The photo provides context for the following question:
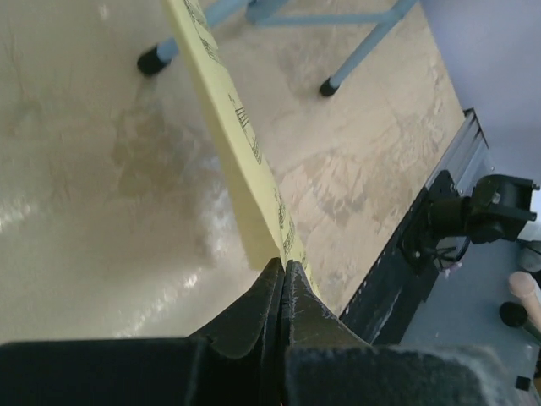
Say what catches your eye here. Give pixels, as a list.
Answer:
- sheet (232,127)

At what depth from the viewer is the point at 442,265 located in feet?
1.91

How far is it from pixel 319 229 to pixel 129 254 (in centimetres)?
21.5

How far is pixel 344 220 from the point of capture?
0.46 meters

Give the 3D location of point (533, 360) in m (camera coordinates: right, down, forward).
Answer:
(0.622, 0.373, 0.791)

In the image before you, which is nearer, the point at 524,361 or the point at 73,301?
the point at 73,301

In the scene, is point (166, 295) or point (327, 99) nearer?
point (166, 295)

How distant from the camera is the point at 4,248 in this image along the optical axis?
0.856ft

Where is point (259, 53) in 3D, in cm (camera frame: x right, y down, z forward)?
(-1.2, -16.5, 40.5)

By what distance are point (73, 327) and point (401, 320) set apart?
1.341ft

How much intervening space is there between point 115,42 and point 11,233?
0.17 meters

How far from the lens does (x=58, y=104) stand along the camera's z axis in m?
0.29

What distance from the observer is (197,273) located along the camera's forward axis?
339 mm

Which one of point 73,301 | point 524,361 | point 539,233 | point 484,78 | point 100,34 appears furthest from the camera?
point 524,361

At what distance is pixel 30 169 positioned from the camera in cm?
27.4

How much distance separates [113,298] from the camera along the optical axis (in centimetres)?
29.7

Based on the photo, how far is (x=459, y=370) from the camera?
0.03m

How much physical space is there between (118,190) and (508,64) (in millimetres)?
688
